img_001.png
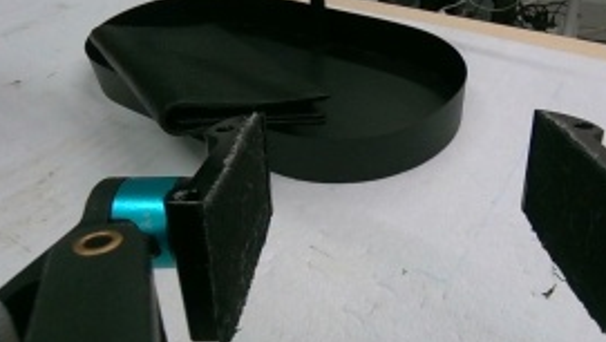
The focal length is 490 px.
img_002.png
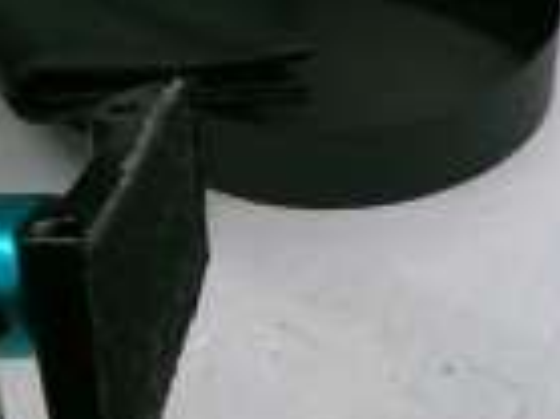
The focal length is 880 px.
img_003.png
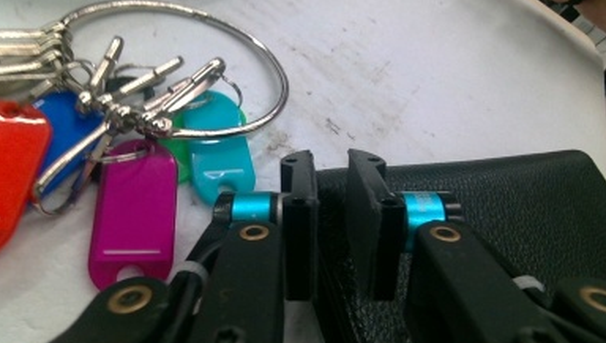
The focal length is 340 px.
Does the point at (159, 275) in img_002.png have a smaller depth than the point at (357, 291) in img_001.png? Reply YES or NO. YES
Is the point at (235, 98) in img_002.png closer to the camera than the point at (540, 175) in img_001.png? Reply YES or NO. NO
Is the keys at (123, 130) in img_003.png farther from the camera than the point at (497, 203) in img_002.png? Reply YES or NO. NO
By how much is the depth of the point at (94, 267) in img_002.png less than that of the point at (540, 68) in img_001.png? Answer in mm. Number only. 266
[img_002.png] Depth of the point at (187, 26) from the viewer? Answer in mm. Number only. 283
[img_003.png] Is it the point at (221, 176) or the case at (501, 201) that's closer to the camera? point at (221, 176)
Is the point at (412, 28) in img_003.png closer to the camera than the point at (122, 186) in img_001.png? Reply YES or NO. NO
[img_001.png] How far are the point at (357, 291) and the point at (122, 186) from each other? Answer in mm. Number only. 140
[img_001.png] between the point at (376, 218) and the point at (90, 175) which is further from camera point at (90, 175)
